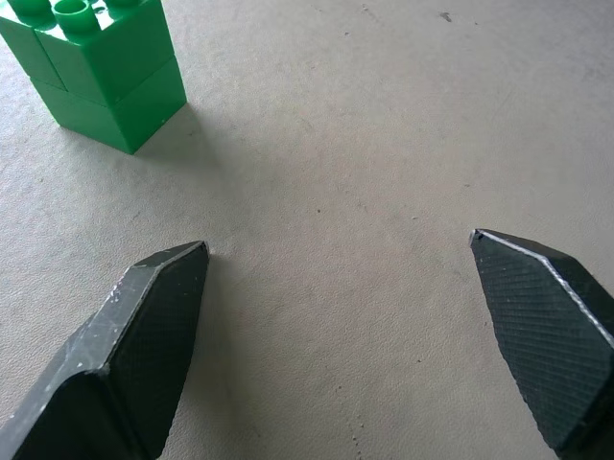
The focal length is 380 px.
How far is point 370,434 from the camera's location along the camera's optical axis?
0.270 ft

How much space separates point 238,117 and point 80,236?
65mm

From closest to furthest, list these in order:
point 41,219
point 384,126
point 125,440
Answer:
point 125,440 → point 41,219 → point 384,126

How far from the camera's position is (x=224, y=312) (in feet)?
0.314

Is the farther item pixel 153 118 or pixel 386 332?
pixel 153 118

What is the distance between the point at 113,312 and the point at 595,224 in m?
0.137

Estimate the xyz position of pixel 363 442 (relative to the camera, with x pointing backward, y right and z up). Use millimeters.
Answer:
(-81, 12, -46)

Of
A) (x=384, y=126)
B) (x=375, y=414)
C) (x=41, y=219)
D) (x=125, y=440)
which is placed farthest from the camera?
(x=384, y=126)

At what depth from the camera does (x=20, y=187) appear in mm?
113

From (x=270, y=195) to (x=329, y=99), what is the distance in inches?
2.10

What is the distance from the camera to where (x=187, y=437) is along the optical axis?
0.260ft

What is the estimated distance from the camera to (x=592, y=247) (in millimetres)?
113

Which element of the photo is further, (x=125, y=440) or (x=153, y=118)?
(x=153, y=118)

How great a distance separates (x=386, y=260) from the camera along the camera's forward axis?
0.350 feet

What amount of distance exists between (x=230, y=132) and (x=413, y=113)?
0.070m

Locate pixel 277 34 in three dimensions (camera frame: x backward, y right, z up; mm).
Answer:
(-169, -13, 89)

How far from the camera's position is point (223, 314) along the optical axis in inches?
3.76

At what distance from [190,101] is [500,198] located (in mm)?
113

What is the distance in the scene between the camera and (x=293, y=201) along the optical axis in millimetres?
116

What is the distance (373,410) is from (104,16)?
11.7 cm

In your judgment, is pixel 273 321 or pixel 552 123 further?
pixel 552 123

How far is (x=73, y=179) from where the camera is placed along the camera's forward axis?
115mm

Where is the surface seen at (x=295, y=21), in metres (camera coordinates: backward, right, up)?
(-0.177, -0.006, 0.099)
